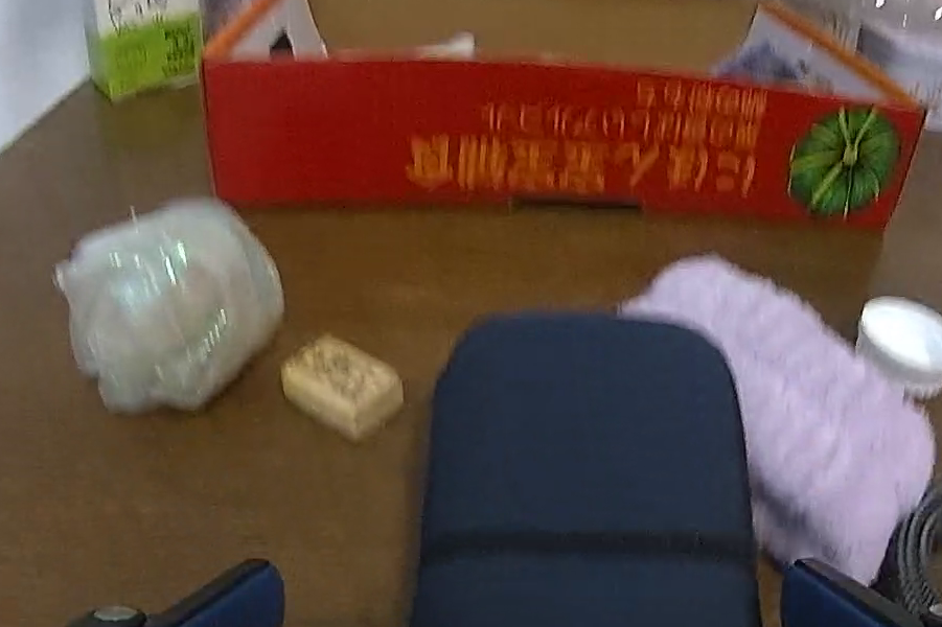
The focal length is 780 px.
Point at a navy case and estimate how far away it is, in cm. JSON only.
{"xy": [586, 504], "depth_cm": 15.2}
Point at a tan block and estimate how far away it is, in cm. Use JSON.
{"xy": [342, 386], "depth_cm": 21.7}
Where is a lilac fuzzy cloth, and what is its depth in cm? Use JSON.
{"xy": [810, 399], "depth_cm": 19.0}
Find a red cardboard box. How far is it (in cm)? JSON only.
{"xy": [559, 154], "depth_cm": 31.7}
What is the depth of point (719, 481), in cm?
16.0
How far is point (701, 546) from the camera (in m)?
0.148
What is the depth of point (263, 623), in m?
0.129
